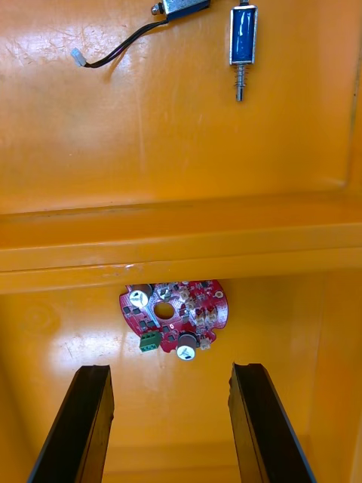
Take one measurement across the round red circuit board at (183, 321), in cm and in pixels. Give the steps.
Real span ≈ 8.8 cm
Edge pixels: (127, 325), (228, 318)
Apparent span = √((228 - 127)² + (325 - 318)²) = 101 px
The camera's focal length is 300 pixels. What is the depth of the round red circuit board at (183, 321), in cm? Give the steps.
Depth = focal length · real span / apparent span = 300 · 8.8 / 101 = 26.1 cm
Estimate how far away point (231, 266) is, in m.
0.177
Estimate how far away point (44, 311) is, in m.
0.260
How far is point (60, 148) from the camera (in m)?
0.215
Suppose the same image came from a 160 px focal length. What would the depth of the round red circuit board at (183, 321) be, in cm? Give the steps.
Depth = focal length · real span / apparent span = 160 · 8.8 / 101 = 13.9 cm
